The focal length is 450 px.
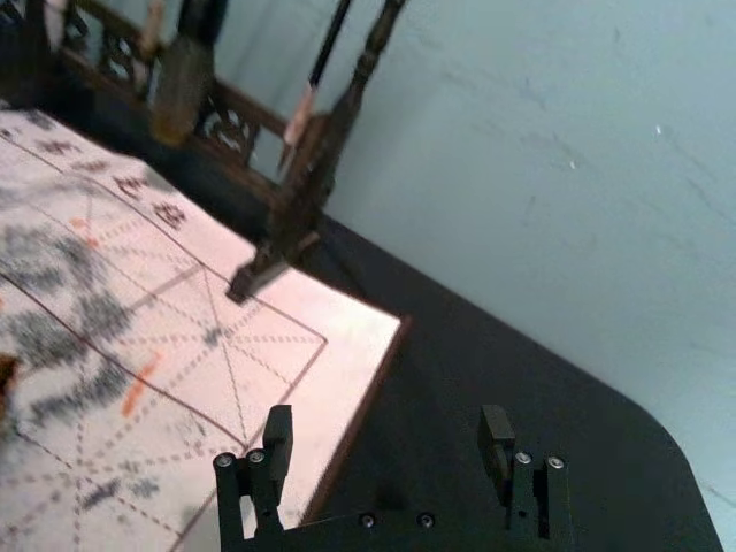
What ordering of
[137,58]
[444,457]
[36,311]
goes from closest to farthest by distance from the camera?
1. [36,311]
2. [444,457]
3. [137,58]

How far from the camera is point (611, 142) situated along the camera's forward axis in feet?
1.15

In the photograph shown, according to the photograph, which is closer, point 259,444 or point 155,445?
point 155,445

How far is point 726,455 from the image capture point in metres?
0.43

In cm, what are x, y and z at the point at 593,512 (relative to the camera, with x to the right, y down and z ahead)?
(14.8, 15.3, 29.0)

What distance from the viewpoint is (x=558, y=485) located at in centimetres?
12.7

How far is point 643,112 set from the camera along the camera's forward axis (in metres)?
0.34

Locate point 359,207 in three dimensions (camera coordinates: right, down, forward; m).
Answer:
(-0.006, -0.066, 0.435)

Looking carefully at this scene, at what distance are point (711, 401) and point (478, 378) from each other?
241 millimetres

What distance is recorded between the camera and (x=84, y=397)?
0.679ft

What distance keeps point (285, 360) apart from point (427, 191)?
0.21 meters

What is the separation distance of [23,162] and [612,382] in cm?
52.0

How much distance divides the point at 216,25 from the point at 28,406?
0.23 metres

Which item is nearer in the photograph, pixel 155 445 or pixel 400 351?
pixel 155 445

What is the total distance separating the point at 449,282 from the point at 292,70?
242 mm

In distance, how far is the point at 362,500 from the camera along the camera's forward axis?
228mm

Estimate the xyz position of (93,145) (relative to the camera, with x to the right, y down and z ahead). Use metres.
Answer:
(-0.219, -0.105, 0.362)

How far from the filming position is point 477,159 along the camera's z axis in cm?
38.6

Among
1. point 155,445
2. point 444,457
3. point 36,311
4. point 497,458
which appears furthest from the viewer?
point 444,457

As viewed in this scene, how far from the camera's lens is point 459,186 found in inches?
15.74

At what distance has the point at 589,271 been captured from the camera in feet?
1.29

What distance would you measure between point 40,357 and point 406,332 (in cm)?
23.0

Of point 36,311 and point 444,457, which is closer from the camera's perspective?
point 36,311
